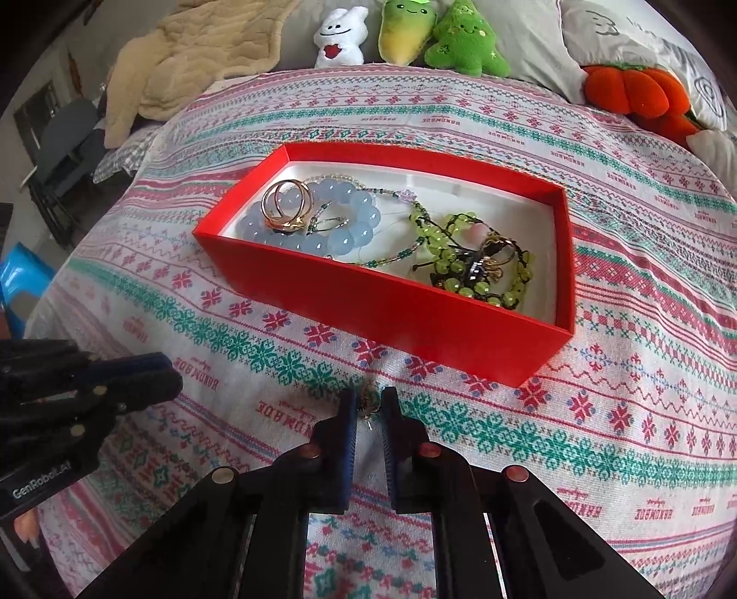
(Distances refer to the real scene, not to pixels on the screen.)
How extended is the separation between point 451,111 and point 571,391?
0.963ft

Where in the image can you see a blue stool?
(18,286)

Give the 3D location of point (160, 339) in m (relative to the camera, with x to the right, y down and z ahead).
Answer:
(-0.136, 0.010, 0.149)

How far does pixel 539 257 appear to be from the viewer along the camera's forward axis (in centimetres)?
11.1

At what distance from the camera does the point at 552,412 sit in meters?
0.11

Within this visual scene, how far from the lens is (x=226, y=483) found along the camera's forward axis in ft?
0.20

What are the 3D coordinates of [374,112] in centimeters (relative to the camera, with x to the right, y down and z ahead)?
(0.6, -25.1, 26.9)

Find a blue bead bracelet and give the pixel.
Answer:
(349, 230)

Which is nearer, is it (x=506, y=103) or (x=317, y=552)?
(x=317, y=552)

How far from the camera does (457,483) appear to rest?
6.4cm

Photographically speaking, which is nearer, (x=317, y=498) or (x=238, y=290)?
(x=317, y=498)

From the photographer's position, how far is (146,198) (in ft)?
0.80

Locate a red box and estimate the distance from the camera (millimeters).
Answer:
(392, 300), 104 millimeters

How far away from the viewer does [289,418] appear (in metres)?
0.13

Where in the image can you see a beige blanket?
(193, 60)

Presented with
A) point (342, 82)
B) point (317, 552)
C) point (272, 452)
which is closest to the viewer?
point (317, 552)

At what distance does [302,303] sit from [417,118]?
0.26m

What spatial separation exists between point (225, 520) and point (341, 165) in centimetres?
18.3

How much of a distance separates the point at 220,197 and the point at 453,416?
0.25 meters

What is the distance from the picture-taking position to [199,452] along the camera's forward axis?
12.1cm

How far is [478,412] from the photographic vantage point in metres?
0.12
